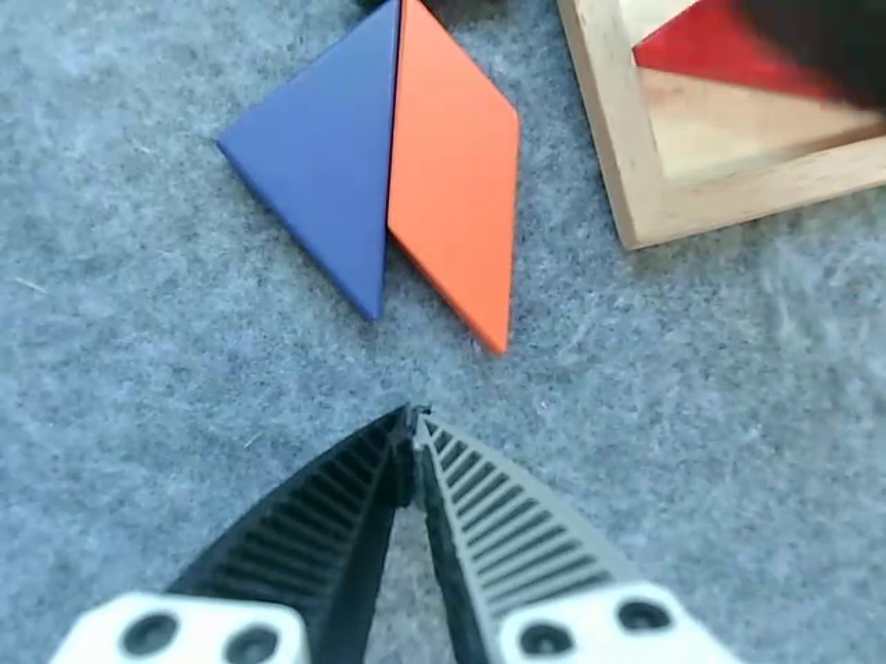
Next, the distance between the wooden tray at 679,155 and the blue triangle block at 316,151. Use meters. approx. 0.075 m
